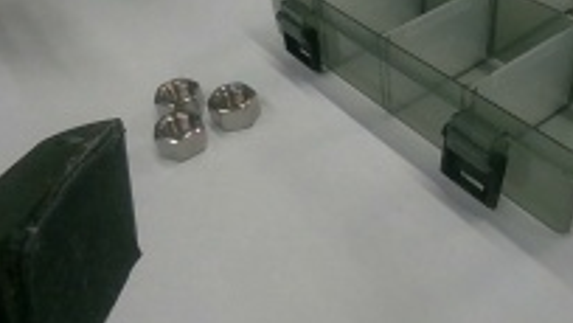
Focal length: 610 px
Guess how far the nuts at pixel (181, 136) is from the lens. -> 27.0 centimeters.
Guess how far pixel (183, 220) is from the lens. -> 24.5 centimeters.
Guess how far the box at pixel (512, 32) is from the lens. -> 27.0 centimeters.
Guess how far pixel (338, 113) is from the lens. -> 27.8 centimeters.
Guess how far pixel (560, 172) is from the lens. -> 19.3 centimeters.
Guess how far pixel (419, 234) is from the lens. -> 21.9 centimeters.
